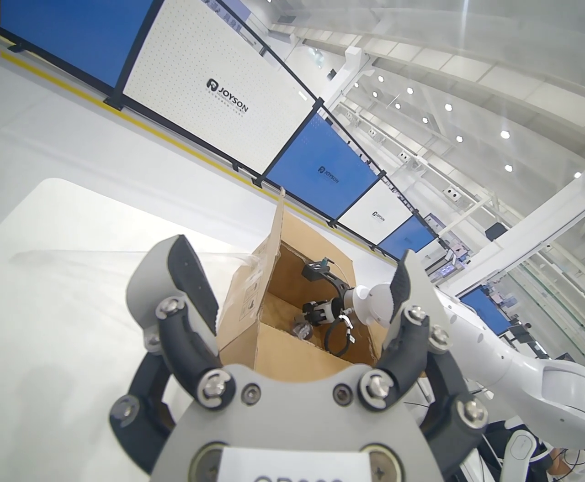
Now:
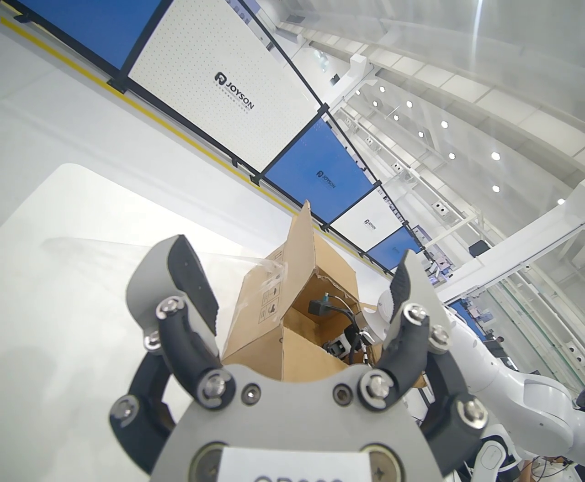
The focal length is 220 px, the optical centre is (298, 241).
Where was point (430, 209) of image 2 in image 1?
[442, 195]
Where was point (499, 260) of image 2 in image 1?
[518, 242]
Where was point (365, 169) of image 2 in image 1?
[370, 161]
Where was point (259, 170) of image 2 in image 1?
[260, 172]
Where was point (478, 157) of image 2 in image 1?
[486, 137]
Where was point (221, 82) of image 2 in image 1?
[213, 88]
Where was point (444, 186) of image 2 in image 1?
[454, 170]
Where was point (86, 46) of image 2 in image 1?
[80, 68]
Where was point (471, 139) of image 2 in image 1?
[477, 120]
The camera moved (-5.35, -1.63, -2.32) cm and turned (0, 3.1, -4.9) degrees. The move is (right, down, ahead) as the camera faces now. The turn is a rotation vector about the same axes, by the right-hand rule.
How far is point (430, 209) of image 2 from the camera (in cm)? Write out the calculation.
Match in image 1: (442, 195)
Lens distortion: small
Without the rotation = (442, 195) rotated by (0, -3.1, 4.9) degrees = (429, 208)
Disparity in x = 429 - 430 = -1 px, too small to triangulate
Depth ~ 836.0 cm
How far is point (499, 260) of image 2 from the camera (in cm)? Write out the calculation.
Match in image 1: (518, 242)
Lens distortion: too large to triangulate
Depth ~ 583.4 cm
